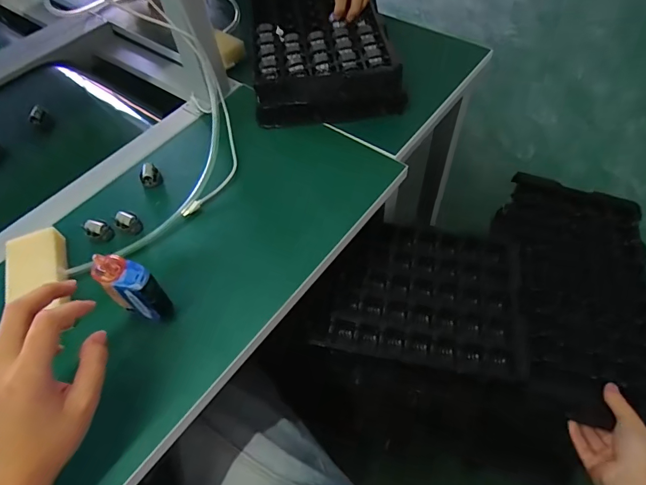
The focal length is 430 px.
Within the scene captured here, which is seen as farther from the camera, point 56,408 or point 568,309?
point 568,309

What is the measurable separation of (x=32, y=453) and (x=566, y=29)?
2429mm

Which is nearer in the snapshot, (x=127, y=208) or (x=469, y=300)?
(x=127, y=208)

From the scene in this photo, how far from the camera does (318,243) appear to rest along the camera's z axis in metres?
0.49

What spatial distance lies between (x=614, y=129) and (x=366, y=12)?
1.36 meters

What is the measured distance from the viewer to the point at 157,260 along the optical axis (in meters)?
0.48

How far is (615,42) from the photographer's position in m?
1.89

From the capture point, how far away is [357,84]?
0.58 meters

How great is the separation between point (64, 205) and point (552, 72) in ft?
6.05

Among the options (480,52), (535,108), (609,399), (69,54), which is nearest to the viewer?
(609,399)

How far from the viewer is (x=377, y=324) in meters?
0.53

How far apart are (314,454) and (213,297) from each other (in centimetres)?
23.2

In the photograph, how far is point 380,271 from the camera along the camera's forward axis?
0.59 meters

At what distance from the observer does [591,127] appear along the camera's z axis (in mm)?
1548

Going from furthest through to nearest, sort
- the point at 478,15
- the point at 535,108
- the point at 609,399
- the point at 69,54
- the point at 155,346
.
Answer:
1. the point at 478,15
2. the point at 535,108
3. the point at 69,54
4. the point at 609,399
5. the point at 155,346

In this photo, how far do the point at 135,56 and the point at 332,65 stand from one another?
1.526 feet

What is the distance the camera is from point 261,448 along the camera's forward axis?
0.50 metres

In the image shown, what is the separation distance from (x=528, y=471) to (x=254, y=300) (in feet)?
1.60

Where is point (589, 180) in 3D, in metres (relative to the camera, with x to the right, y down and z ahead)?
(0.937, -0.219, 1.474)

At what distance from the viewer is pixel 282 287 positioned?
1.522 ft

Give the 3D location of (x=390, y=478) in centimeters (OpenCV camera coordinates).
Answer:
(11.7, 40.6, 73.9)

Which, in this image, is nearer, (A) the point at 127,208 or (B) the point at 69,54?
(A) the point at 127,208

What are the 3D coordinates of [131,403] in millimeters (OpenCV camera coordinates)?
(-177, 148, 400)
